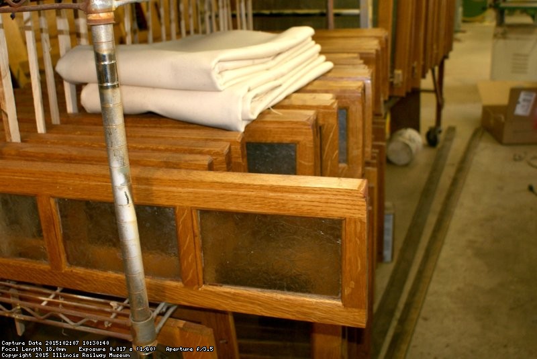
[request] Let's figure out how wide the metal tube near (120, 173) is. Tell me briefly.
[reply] Measured across, the metal tube near (120, 173) comes to 0.02 m.
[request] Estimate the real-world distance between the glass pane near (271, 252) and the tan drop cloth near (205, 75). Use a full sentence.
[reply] As the crow flies, the glass pane near (271, 252) to the tan drop cloth near (205, 75) is 0.32 m.
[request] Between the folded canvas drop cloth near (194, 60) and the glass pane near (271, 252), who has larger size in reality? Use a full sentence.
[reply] By real-world size, the winner out of the folded canvas drop cloth near (194, 60) and the glass pane near (271, 252) is the folded canvas drop cloth.
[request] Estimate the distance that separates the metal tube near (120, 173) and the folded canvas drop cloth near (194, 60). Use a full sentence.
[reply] The straight-line distance between the metal tube near (120, 173) and the folded canvas drop cloth near (194, 60) is 0.34 m.
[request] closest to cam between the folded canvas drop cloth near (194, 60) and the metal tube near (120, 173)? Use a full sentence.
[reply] Looking at the folded canvas drop cloth near (194, 60) and the metal tube near (120, 173), the camera sits closer to the metal tube.
